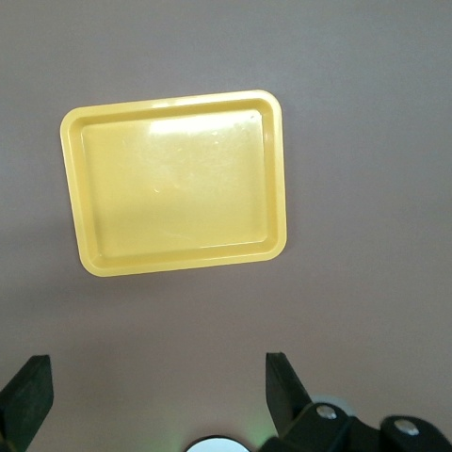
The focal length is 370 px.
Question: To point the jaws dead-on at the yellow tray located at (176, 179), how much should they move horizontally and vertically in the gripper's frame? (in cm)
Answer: Move 0.5 cm to the right and 8.7 cm up to align with the yellow tray.

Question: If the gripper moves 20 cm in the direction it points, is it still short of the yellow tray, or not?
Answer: yep

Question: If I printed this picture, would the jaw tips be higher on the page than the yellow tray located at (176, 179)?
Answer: Nope.

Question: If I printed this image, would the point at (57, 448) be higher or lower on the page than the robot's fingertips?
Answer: The point at (57, 448) is lower in the image.

